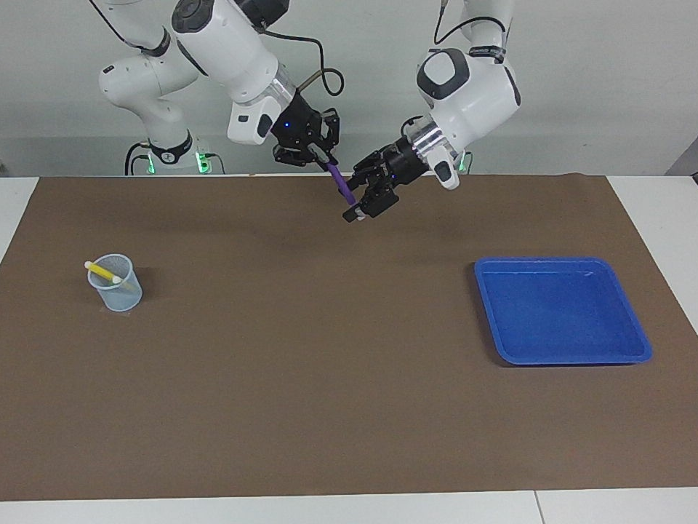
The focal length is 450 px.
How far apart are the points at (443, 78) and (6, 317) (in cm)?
99.9
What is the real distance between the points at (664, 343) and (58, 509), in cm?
124.1
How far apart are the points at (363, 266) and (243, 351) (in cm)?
34.8
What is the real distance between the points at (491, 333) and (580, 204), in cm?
52.7
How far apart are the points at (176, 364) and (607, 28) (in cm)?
182.2
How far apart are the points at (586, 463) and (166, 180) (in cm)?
115.5
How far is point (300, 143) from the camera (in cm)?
74.3
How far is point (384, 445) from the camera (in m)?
0.838
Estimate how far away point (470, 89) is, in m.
0.697
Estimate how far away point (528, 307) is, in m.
1.010
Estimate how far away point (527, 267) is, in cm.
105.7
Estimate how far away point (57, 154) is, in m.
1.936
